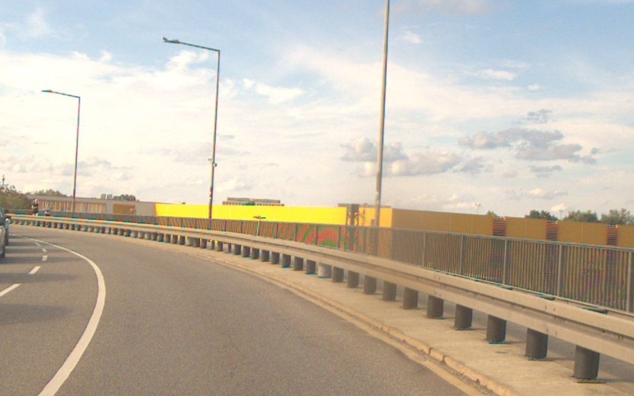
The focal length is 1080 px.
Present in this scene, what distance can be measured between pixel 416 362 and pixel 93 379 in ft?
10.8

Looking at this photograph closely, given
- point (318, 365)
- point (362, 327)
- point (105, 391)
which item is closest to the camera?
point (105, 391)

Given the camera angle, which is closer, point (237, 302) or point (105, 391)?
point (105, 391)

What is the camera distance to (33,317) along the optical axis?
1470cm

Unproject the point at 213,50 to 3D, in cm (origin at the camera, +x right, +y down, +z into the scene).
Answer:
(-480, -651, 4996)

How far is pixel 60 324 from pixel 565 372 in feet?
22.5

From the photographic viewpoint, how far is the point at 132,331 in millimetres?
13131

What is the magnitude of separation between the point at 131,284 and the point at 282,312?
602cm

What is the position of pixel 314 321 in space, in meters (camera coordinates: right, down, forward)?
(-0.03, 1.62, 14.89)

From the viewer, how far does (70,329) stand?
13.3 m

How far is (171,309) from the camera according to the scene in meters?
16.2

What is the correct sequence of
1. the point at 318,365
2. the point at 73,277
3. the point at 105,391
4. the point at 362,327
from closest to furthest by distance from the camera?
the point at 105,391, the point at 318,365, the point at 362,327, the point at 73,277

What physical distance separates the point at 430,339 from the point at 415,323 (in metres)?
1.51

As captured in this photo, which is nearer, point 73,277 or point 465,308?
point 465,308

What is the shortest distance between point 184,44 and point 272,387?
41394 millimetres

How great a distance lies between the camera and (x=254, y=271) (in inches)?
1023

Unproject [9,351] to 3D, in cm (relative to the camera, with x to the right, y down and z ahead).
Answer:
(-323, 154, 1126)

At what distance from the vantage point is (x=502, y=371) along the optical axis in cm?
1001

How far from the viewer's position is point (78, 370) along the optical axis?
9882 mm

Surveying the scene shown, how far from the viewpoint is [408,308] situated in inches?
631

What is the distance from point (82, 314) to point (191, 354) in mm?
4570

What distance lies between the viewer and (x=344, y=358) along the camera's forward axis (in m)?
11.4

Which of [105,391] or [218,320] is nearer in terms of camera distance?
[105,391]
